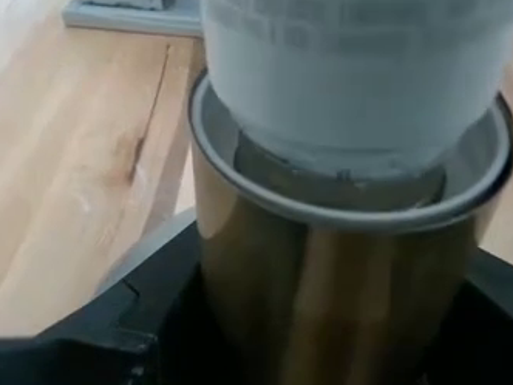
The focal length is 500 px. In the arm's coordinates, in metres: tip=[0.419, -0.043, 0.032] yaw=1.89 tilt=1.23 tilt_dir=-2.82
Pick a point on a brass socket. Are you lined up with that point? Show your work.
Brass socket: at (345, 293)
Going straight down, the gripper lands at: (311, 312)
Offset right in the image ≈ -0.001 m
Offset up in the image ≈ -0.037 m (measured parallel to the ground, though from here the point appears above the landing spot)
Image right, in the arm's axes = (cos(yaw), sin(yaw)) = (cos(1.89), sin(1.89)) = (-0.314, 0.949)
Image up, in the arm's axes = (-sin(yaw), cos(yaw)) = (-0.949, -0.314)
Move = offset right × image right + offset up × image up = -0.001 × (-0.314, 0.949) + (-0.037) × (-0.949, -0.314) = (0.035, 0.011) m
Goal = tip + move = (0.419, -0.043) + (0.035, 0.011) = (0.454, -0.032) m
Distance to move = √(0.035² + 0.011²) = 0.037 m
Lined up (within 0.02 m)? 0.037 ≥ 0.02, so no
